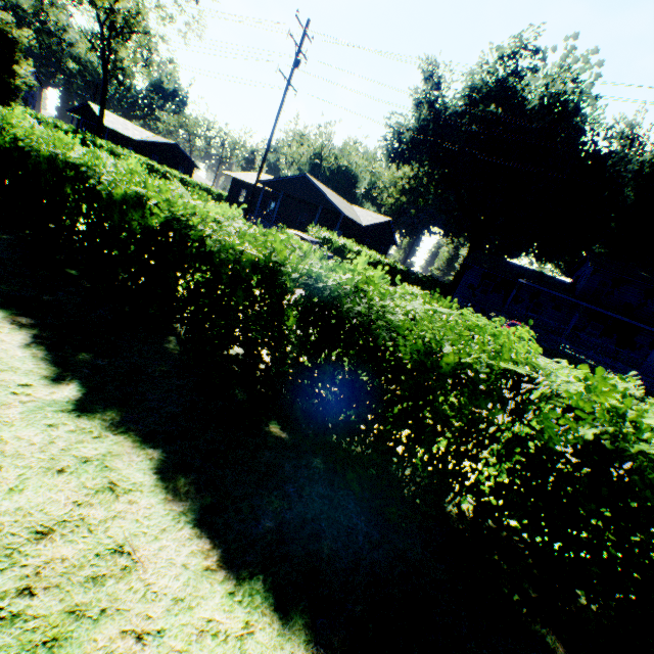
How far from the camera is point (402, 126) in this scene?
5325 centimetres

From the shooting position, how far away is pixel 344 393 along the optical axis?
272 cm

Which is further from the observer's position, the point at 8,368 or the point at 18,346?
the point at 18,346

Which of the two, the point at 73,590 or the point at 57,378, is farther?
the point at 57,378

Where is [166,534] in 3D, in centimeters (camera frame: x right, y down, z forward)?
(-97, 126, 198)

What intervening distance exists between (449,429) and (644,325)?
3238 cm

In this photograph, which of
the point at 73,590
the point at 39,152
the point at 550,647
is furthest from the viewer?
the point at 39,152

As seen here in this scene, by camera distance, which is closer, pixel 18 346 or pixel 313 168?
pixel 18 346

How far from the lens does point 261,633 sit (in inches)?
67.1

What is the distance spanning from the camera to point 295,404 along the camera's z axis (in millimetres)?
2889

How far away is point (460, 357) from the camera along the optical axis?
2.35 metres

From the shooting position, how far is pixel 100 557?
1.74 metres

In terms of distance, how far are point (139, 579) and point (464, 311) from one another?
3108 mm

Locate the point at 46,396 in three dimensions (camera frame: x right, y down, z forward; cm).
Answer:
(-224, 56, 261)

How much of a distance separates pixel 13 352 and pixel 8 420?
98 cm

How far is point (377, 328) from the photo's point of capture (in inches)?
101

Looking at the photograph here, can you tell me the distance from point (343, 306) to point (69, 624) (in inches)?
91.7

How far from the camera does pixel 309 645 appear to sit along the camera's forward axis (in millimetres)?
1736

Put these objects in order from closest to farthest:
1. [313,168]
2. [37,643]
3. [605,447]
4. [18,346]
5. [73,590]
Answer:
1. [37,643]
2. [73,590]
3. [605,447]
4. [18,346]
5. [313,168]

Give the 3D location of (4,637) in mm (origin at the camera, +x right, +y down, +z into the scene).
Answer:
(-1330, 1279, 1349)

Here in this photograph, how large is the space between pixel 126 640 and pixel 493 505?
2243 millimetres

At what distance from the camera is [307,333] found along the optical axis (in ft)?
9.66

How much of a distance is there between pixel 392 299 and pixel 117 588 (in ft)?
7.97
